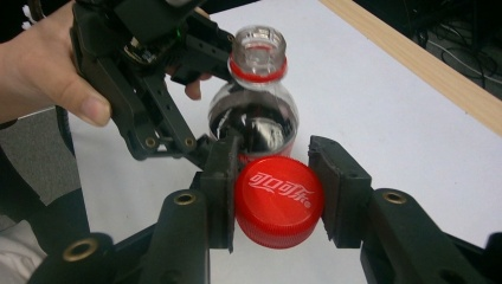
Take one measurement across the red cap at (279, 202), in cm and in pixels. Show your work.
Real size: about 2.9 cm
Edge pixels: (279, 156), (279, 247)
Size in pixels = 247 - 156 = 91 px
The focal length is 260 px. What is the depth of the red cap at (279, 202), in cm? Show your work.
Depth = focal length * real size / size in pixels = 260 * 2.9 / 91 = 8.3 cm
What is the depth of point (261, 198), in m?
0.08
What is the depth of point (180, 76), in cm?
20.3
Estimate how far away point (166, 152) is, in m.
0.14
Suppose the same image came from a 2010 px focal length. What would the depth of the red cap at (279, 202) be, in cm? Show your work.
Depth = focal length * real size / size in pixels = 2010 * 2.9 / 91 = 64.1 cm
